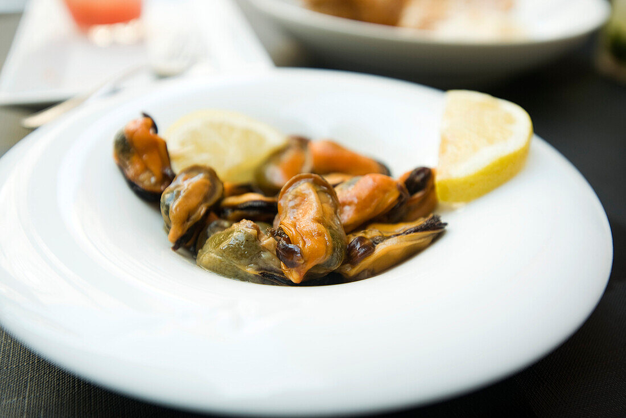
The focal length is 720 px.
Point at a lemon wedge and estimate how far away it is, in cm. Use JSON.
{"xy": [222, 143], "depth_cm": 31.3}
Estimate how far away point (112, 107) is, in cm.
32.0
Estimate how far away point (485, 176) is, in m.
0.28
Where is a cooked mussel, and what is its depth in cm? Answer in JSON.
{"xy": [309, 229], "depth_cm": 25.0}
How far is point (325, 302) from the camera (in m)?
0.23
